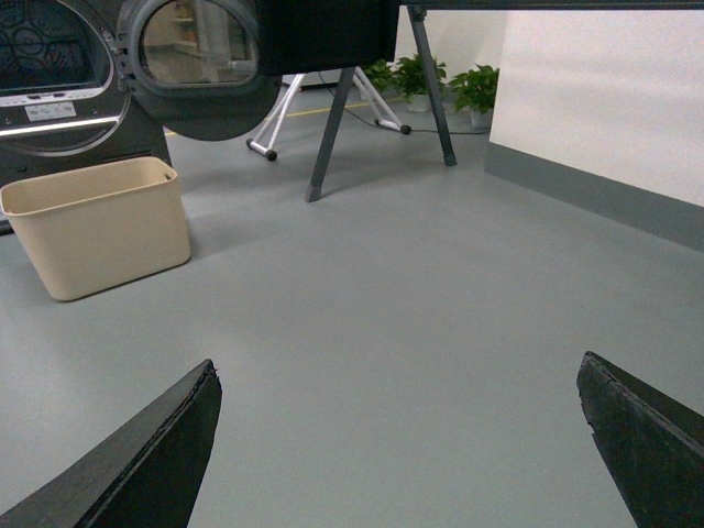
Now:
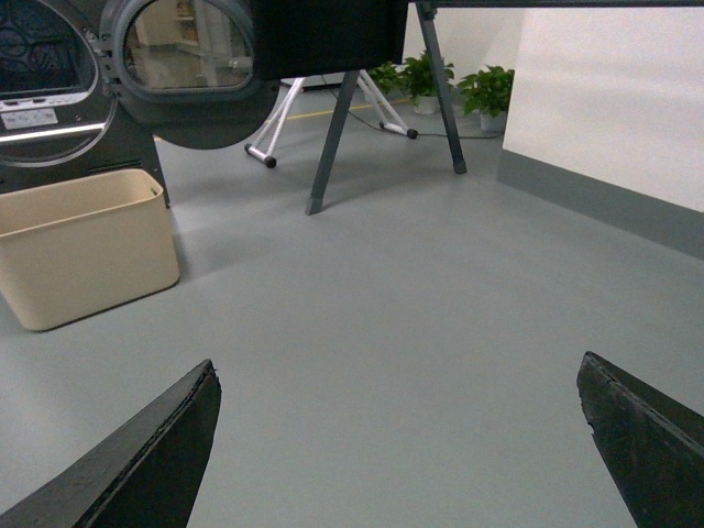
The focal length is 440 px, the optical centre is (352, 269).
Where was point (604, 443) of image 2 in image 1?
on the gripper
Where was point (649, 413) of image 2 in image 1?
on the gripper
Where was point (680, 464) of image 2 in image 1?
on the gripper
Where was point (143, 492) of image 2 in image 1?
on the gripper
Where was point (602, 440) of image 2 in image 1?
on the gripper
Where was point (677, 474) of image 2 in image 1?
on the gripper
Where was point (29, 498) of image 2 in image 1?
on the gripper
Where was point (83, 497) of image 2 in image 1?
on the gripper
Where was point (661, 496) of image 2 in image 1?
on the gripper
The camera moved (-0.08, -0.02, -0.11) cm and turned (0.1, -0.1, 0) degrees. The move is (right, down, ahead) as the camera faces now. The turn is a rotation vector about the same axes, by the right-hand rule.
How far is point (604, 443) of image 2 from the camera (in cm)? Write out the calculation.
Match in image 1: it moves with the camera, so can't triangulate
Estimated depth ≈ 9.0 cm
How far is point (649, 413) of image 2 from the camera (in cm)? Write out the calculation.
Match in image 1: it moves with the camera, so can't triangulate
Estimated depth ≈ 7.8 cm
